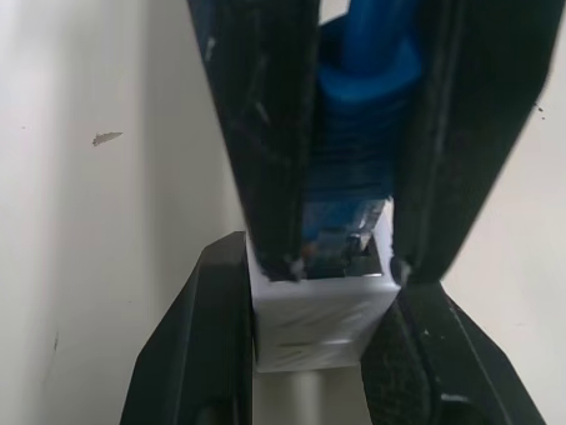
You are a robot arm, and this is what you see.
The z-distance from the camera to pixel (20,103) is 5 inches.
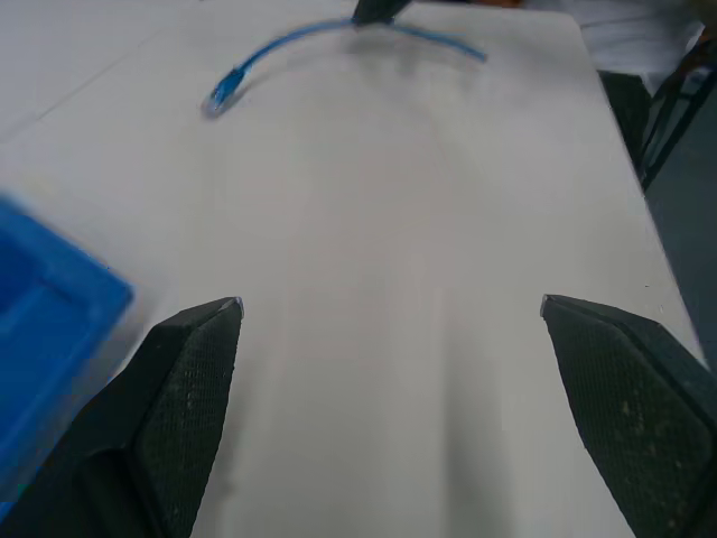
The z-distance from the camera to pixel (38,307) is 7 inches.
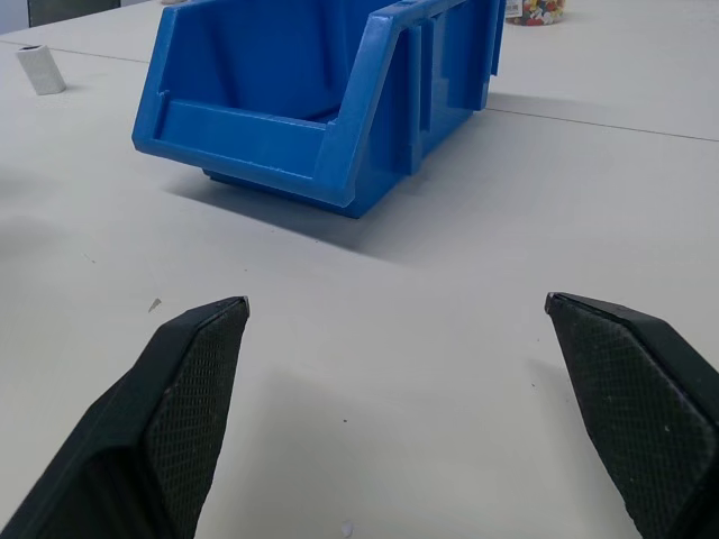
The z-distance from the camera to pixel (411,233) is 7 inches.
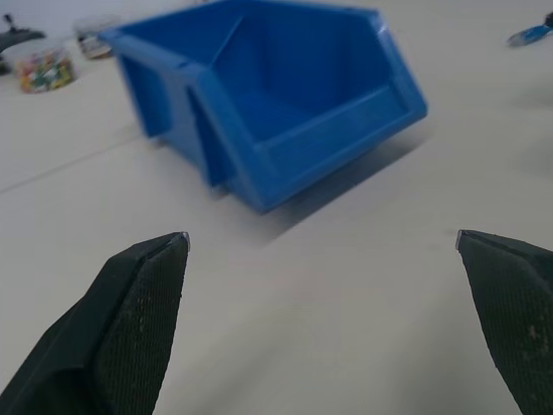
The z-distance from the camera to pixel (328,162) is 8 inches.
